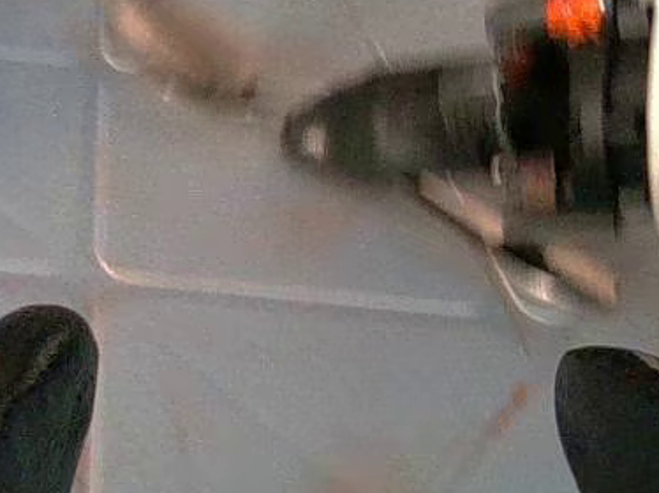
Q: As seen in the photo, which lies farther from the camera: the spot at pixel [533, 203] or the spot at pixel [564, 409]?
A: The spot at pixel [533, 203].
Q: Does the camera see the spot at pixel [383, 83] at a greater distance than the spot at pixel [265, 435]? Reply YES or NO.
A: YES.
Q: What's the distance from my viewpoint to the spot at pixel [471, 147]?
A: 0.193 metres.
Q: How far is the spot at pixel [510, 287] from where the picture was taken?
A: 0.204 metres.
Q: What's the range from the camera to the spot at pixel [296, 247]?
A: 0.203 metres.
